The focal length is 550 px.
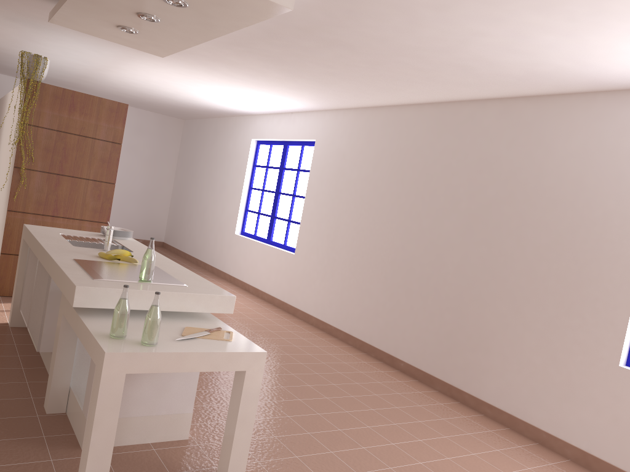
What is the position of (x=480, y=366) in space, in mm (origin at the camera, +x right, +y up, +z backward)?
(1315, -1037, -4328)

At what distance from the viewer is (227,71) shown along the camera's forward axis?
17.7ft

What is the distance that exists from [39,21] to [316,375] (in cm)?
389

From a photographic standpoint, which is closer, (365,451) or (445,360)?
(365,451)

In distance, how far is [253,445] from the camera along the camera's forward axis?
301 centimetres

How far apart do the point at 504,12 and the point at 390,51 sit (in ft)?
3.60

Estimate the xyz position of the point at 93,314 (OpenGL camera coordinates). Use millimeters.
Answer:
(-1071, -383, -2643)

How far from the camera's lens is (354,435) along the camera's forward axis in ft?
11.1

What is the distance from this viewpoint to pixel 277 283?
23.0 ft

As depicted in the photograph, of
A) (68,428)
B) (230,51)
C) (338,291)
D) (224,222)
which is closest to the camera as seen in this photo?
(68,428)

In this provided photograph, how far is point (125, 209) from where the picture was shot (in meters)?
10.2

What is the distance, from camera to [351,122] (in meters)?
6.11

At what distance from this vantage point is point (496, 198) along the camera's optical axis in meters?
4.40

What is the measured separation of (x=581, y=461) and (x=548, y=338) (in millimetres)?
811

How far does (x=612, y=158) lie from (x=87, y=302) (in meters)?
3.37

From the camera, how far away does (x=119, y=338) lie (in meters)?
2.34

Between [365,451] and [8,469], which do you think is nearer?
[8,469]

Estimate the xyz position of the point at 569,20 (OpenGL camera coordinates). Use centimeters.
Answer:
(127, 107, -271)

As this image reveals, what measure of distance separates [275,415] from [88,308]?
1.39 m

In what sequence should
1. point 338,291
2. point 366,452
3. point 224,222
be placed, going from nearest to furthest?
point 366,452 → point 338,291 → point 224,222

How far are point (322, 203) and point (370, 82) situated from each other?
1.95 metres

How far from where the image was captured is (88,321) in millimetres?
2516

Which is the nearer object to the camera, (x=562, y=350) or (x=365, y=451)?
(x=365, y=451)
